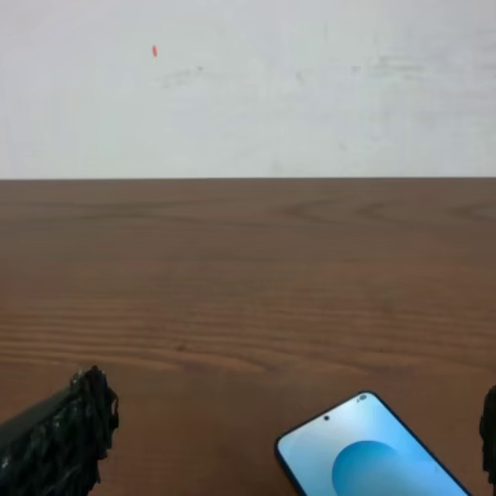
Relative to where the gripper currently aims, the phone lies 31 millimetres right and 144 millimetres down.
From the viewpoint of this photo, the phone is 253 millimetres away.
